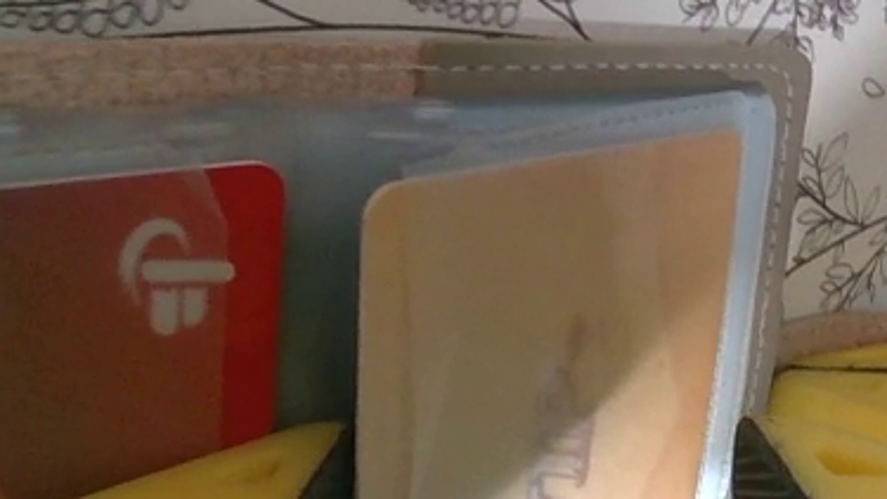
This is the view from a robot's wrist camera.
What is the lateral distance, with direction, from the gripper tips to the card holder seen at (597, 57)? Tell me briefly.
Close to 0.5 centimeters right.
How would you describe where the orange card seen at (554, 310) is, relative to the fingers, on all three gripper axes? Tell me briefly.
Head 0.0 centimeters right, 1.4 centimeters up and 0.6 centimeters forward.
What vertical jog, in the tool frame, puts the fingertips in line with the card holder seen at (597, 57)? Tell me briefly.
Approximately 3.2 centimeters up.
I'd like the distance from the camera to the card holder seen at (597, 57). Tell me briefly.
Roughly 10.6 centimeters.
